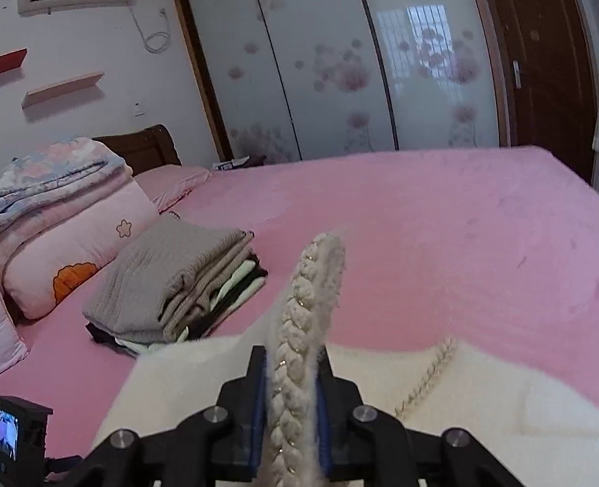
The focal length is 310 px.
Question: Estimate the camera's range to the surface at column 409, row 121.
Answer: 176.5 centimeters

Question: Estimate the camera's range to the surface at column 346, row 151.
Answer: 204.5 centimeters

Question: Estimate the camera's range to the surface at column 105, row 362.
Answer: 44.1 centimeters

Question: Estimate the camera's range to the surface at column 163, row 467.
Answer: 5.7 centimeters

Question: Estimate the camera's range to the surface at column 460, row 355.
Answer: 28.4 centimeters

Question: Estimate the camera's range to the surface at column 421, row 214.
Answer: 67.1 centimeters

